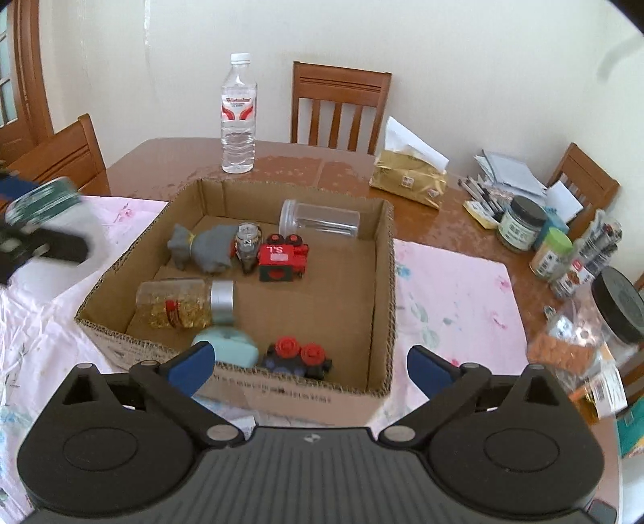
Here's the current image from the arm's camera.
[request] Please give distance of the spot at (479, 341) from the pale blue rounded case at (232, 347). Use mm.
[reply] 261 millimeters
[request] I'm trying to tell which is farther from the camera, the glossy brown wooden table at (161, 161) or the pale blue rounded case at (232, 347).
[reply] the glossy brown wooden table
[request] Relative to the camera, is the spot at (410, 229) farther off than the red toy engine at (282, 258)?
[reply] yes
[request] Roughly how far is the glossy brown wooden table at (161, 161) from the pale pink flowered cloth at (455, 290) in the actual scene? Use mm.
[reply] 597 millimeters
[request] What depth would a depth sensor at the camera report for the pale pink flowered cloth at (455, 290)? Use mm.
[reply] 346 millimeters
